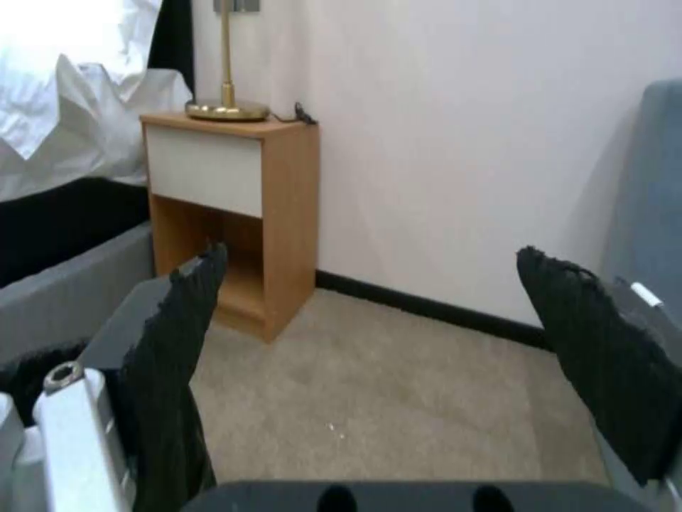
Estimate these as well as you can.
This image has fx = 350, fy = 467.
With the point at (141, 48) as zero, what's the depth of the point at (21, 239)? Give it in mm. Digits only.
-281
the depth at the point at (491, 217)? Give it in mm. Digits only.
1004
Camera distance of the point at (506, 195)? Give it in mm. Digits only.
978
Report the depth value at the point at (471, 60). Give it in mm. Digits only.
940
